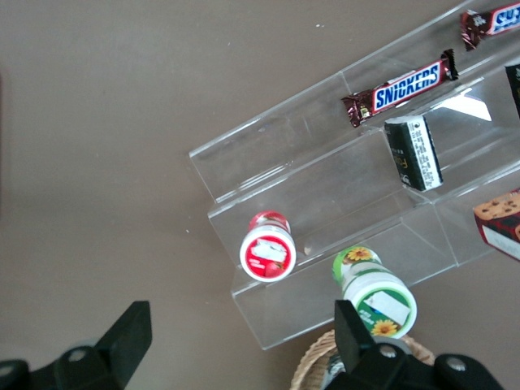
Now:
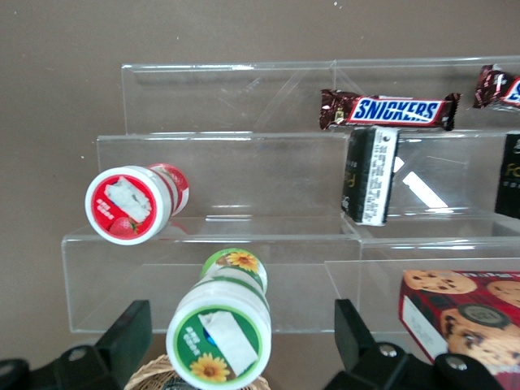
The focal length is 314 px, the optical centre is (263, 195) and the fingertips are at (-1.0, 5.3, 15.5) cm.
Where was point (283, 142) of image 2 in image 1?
[337, 156]
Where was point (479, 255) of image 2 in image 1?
out of view
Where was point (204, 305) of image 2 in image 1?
[364, 293]
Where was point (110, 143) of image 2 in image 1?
[220, 216]
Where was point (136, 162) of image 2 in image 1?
[242, 220]
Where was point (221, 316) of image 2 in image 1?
[377, 295]
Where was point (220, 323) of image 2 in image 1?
[379, 300]
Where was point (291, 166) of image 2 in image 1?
[351, 170]
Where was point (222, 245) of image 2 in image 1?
[336, 250]
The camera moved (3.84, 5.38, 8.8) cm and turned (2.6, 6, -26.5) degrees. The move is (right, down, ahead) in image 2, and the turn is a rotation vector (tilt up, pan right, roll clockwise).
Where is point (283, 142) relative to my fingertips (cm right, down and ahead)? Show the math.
Match in image 1: (337, 156)
Lens distortion: small
Without the rotation = (337, 156) rotated by (-2.6, -6, 26.5) degrees = (310, 199)
Parallax in y = 199 - 142 = 57 px
Pixels from centre = 199 - 195 = 4 px
Depth = (focal length × move down - pixels from centre × move ahead) / parallax = (314 × 5.38 - 4 × 8.8) / 57 = (1689.32 - 35.2) / 57 = 1654.12 / 57 = 29.0 cm
Right of the camera = (x - centre x) × depth / focal length = (283 - 263) × 29.0 / 314 = 1.8 cm
Down from the camera = (y - centre y) × depth / focal length = (142 - 195) × 29.0 / 314 = -4.9 cm
Offset = (right, down, depth) - fingertips = (1.8, -4.9, 29.0) - (-1.0, 5.3, 15.5) = (2.8, -10.2, 13.5) cm
Between the fingers? no
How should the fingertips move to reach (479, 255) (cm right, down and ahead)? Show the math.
Match in image 1: out of view, so can't triangulate
Depth by eye ≈ 23.8 cm
Right of the camera ≈ 16.6 cm
Down from the camera ≈ 4.6 cm
Offset = (right, down, depth) - fingertips = (16.6, 4.6, 23.8) - (-1.0, 5.3, 15.5) = (17.6, -0.7, 8.3) cm
Between the fingers? no
